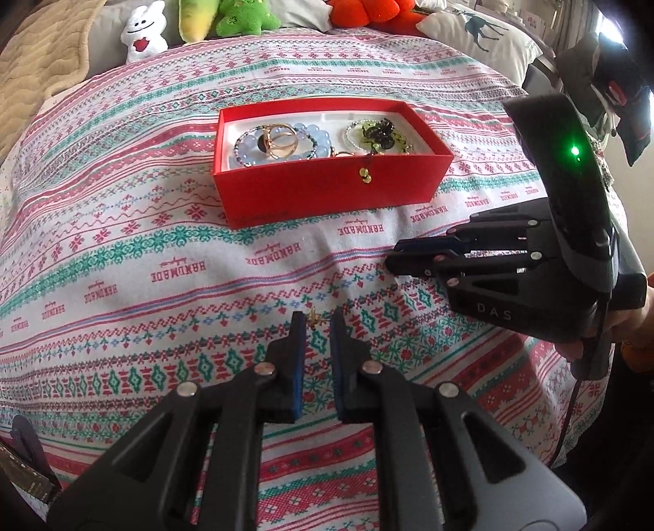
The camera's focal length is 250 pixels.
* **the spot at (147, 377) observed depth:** 119 mm
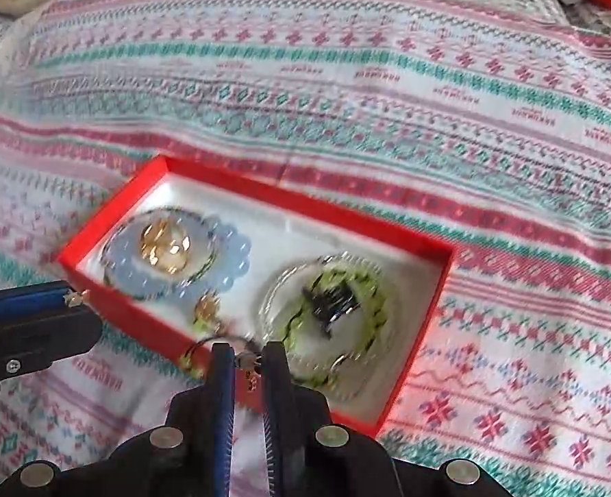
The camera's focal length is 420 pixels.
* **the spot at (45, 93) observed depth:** 398 mm
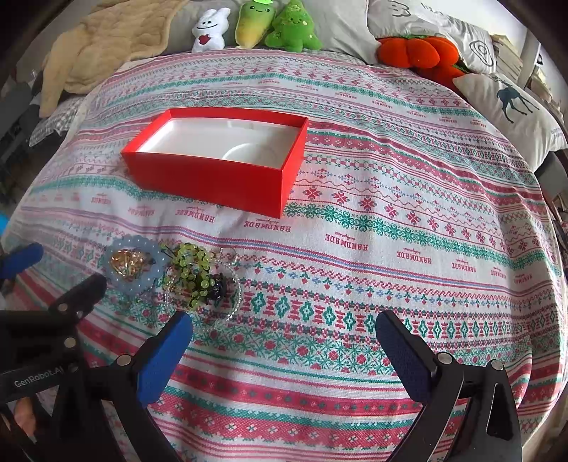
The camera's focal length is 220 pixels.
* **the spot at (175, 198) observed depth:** 205 mm
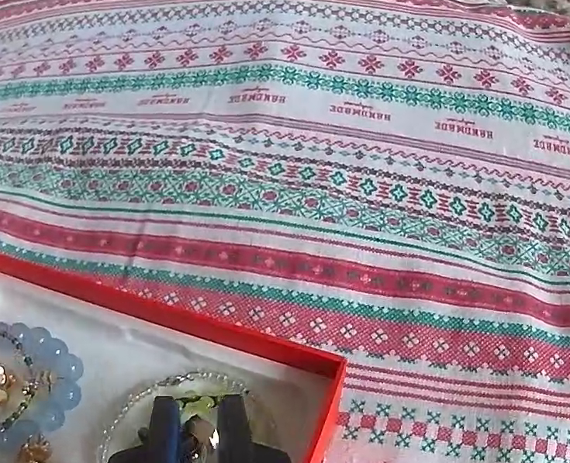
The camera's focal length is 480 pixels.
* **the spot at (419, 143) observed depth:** 302 mm
